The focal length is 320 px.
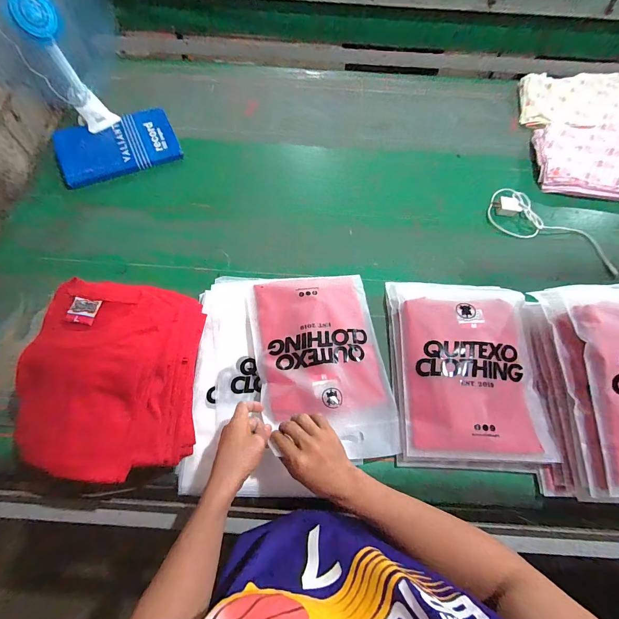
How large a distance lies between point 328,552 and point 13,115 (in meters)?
2.411

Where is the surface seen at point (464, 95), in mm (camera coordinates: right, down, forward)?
(466, -642, 1022)

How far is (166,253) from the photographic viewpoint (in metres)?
0.737

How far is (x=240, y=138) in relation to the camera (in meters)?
0.899

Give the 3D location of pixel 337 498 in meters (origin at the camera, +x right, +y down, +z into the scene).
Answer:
(0.038, 0.260, 0.425)

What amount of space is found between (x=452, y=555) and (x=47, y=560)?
5.398 feet

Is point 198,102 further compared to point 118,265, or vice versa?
point 198,102

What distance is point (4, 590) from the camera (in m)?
1.147

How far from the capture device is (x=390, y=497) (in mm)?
428

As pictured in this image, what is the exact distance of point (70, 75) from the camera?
85.0 cm

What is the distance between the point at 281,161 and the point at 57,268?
1.894 feet

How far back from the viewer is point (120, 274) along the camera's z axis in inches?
27.12

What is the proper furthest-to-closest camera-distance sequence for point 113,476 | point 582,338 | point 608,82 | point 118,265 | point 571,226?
point 608,82 > point 571,226 > point 118,265 > point 582,338 > point 113,476

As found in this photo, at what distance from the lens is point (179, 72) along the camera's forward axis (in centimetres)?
111.8

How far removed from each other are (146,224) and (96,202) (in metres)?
0.136

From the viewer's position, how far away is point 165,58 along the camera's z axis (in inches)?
46.60

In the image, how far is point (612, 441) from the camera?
1.468 ft

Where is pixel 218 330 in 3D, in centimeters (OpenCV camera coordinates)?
(-18.0, 4.4, 63.2)

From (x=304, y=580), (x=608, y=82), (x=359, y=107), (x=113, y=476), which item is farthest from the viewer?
(x=608, y=82)

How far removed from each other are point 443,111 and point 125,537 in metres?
1.982

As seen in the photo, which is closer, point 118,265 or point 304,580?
point 304,580

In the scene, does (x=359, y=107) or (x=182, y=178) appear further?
(x=359, y=107)

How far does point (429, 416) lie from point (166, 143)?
923mm
